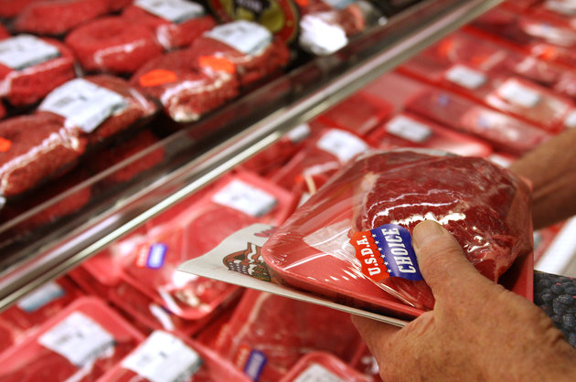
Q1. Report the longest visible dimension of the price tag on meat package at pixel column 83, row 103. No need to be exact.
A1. Approx. 85 millimetres.

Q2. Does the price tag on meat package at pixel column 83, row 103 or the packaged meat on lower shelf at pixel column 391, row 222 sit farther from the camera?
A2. The price tag on meat package.

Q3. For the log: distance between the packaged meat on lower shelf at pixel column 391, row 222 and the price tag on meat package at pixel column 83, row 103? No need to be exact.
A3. Approx. 355 millimetres.

